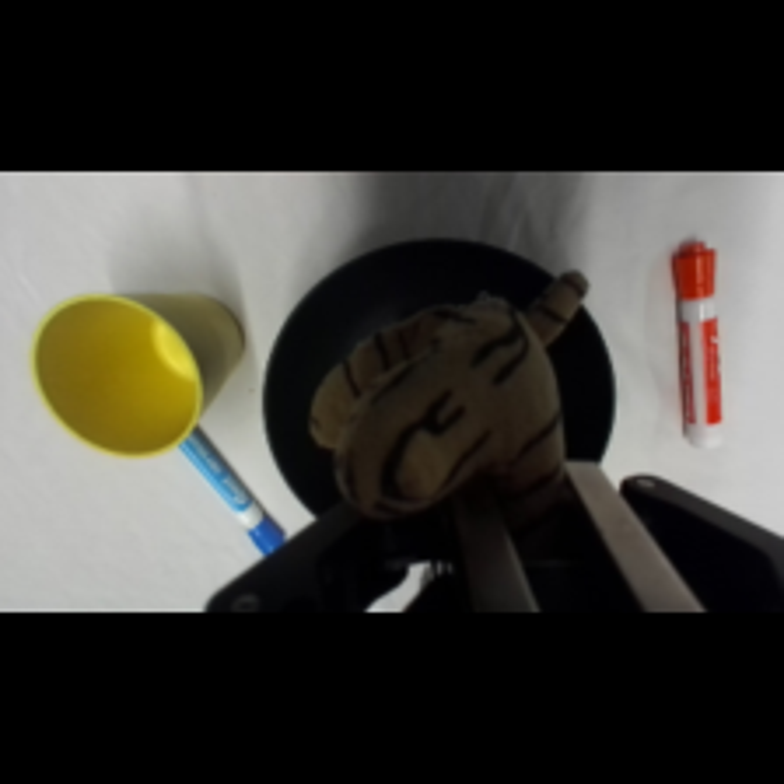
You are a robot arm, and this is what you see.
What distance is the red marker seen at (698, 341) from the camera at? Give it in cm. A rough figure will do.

Looks like 24 cm.

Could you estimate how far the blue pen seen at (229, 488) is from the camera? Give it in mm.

The depth is 287 mm.

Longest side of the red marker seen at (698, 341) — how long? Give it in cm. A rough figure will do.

It's about 12 cm long.

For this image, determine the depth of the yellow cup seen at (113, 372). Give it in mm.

Its depth is about 236 mm.

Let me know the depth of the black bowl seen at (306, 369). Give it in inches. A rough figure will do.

Close to 9 in.

